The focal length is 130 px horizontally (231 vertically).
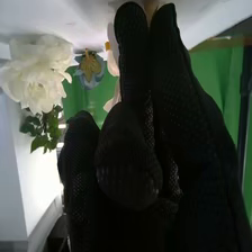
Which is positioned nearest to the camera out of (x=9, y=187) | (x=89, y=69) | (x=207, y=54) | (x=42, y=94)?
(x=42, y=94)

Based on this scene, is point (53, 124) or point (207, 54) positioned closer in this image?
point (207, 54)

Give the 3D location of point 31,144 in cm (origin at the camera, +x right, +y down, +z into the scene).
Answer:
(-196.2, 22.4, 256.7)

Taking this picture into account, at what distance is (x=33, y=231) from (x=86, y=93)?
2.311 m

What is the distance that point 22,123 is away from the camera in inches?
96.44

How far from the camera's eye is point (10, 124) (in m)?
2.245

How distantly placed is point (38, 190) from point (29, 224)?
0.378 meters

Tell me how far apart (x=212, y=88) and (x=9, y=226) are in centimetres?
352.6

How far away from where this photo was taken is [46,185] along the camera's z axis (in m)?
2.872

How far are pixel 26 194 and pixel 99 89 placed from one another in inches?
87.45

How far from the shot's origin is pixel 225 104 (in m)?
1.150

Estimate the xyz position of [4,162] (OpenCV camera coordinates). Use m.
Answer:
(-2.229, 0.382, 2.283)

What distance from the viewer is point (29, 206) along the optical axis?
98.41 inches

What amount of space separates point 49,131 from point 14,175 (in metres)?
0.731

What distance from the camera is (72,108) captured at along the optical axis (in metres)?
1.301

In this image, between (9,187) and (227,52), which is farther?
(9,187)

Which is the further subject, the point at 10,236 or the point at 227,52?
the point at 10,236

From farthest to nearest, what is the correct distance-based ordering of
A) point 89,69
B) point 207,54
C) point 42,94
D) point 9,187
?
1. point 9,187
2. point 207,54
3. point 89,69
4. point 42,94

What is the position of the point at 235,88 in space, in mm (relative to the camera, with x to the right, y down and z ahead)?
(949, -181, 1101)

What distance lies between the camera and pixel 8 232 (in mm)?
2440

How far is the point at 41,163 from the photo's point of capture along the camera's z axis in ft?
9.066

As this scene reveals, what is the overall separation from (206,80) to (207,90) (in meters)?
0.053

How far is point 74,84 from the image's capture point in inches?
51.12
